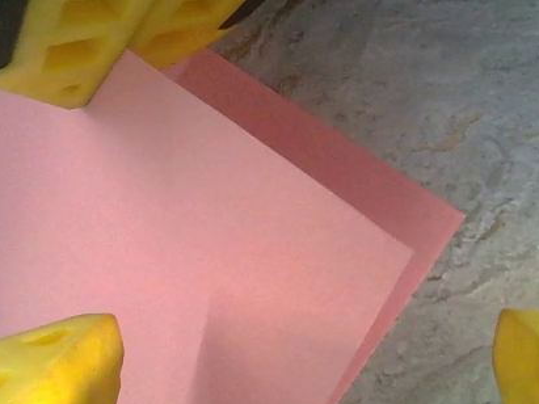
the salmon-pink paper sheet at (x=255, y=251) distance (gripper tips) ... 2 cm
